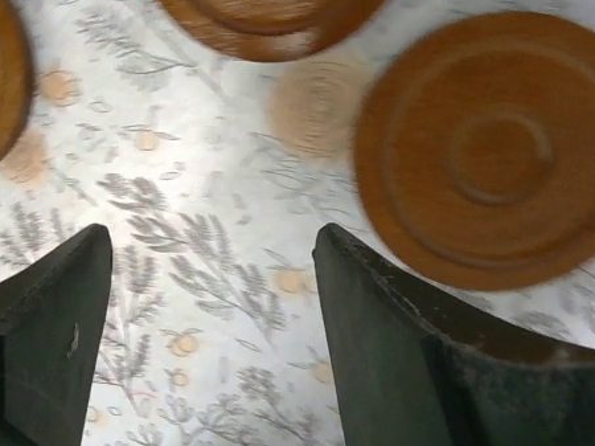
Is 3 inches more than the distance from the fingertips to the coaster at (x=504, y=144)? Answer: No
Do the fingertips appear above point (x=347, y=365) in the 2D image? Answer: Yes
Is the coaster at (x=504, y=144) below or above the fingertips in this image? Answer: Above
